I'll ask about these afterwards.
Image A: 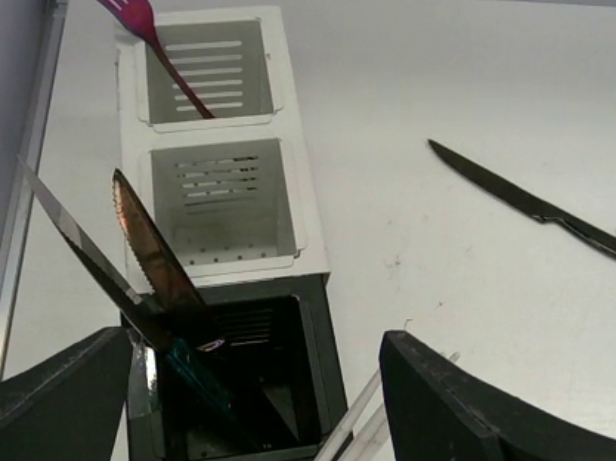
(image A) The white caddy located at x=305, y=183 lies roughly 0.190 m from the fingertips.
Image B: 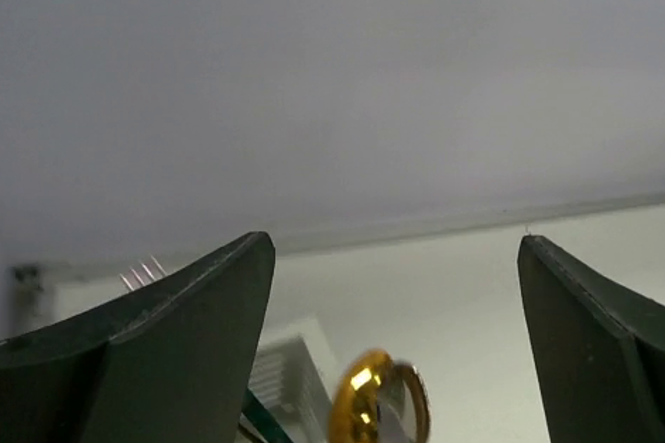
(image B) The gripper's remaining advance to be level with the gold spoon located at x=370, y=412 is 0.019 m.
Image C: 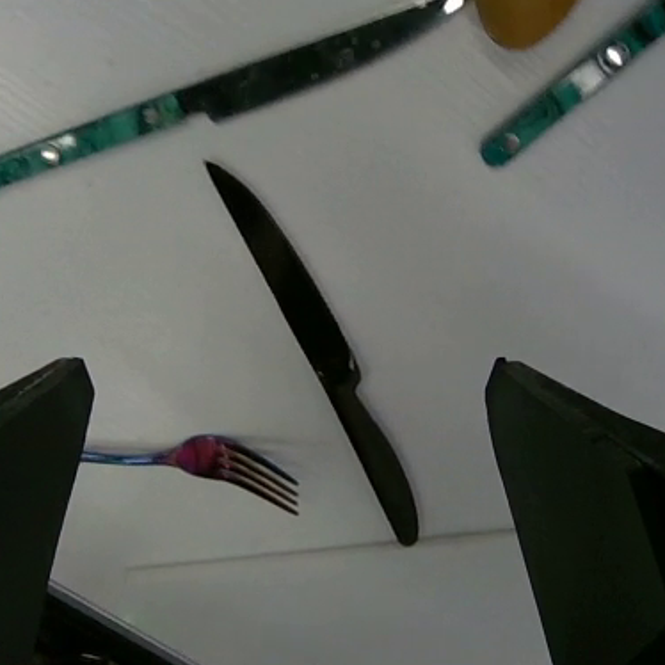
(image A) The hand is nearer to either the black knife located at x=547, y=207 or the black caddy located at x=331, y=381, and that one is the black caddy.
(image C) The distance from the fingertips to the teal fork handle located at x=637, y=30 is 0.186 m.
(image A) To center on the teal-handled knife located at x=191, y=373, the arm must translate left.
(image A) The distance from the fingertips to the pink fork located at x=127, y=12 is 0.271 m.
